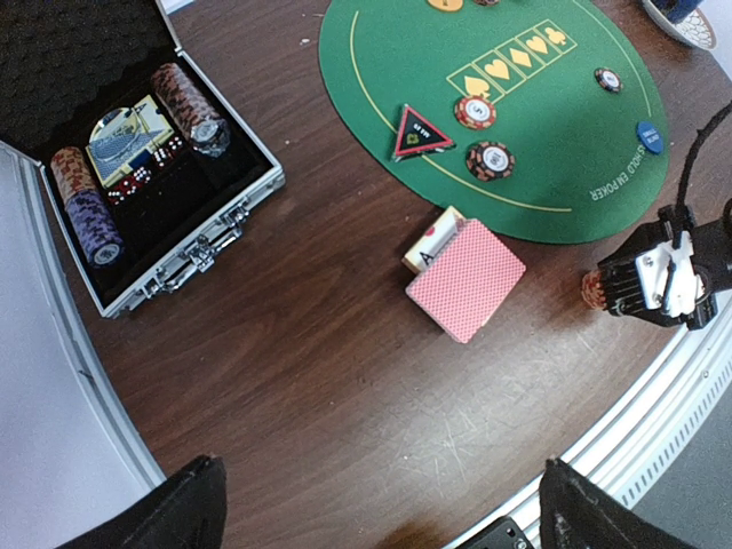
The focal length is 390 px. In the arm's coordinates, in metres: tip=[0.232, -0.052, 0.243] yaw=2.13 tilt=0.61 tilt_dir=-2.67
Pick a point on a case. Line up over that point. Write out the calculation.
Case: pixel (77, 60)
Where the gripper would land: (361, 396)
Offset right in the image ≈ -0.276 m
Offset up in the image ≈ 0.284 m
Image right, in the arm's axes = (cos(yaw), sin(yaw)) = (cos(2.13), sin(2.13)) = (-0.531, 0.848)
Image up, in the arm's axes = (-sin(yaw), cos(yaw)) = (-0.848, -0.531)
Move = offset right × image right + offset up × image up = -0.276 × (-0.531, 0.848) + 0.284 × (-0.848, -0.531) = (-0.094, -0.385) m
New position = tip + move = (0.232, -0.052) + (-0.094, -0.385) = (0.138, -0.437) m
Distance to move = √((-0.094)² + (-0.385)²) = 0.396 m
Lined up before moving (within 0.02 m)? 0.396 ≥ 0.02, so no
